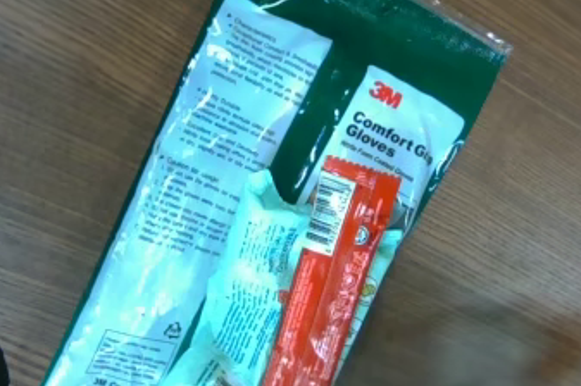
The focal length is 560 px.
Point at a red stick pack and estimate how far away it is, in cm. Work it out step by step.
Position in the image: (357, 188)
Endpoints: (291, 295), (353, 315)
Apparent span = sqrt((353 - 291)^2 + (315 - 295)^2) = 65 px
Actual span ≈ 2.7 cm
Depth = focal length * actual span / apparent span = 560 * 2.7 / 65 = 23.3 cm
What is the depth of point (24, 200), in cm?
24.5
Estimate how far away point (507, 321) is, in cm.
31.6
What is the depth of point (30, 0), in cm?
23.5
